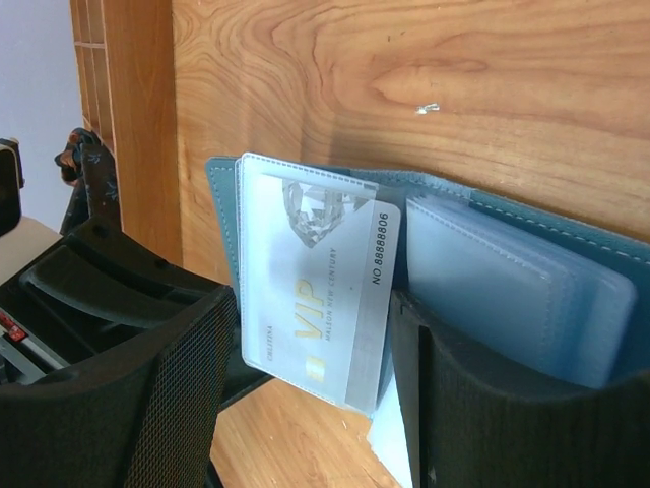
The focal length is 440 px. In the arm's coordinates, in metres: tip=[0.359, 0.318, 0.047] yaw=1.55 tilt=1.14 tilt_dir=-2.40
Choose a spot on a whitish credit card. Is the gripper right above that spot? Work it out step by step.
Whitish credit card: pixel (317, 231)
Spot straight below the gripper: (333, 294)
Error right in the image ≈ -0.001 m
Error up in the image ≈ 0.023 m
Image right, in the arm's axes = (cos(yaw), sin(yaw)) = (cos(1.55), sin(1.55)) = (0.021, 1.000)
Image up, in the arm's axes = (-sin(yaw), cos(yaw)) = (-1.000, 0.021)
Move = error right × image right + error up × image up = -0.001 × (0.021, 1.000) + 0.023 × (-1.000, 0.021) = (-0.023, -0.001) m
Goal = tip + move = (0.359, 0.318) + (-0.023, -0.001) = (0.336, 0.317) m
Length of the move = √((-0.023)² + (-0.001)²) = 0.023 m
Lined up (within 0.02 m)? 0.023 ≥ 0.02, so no
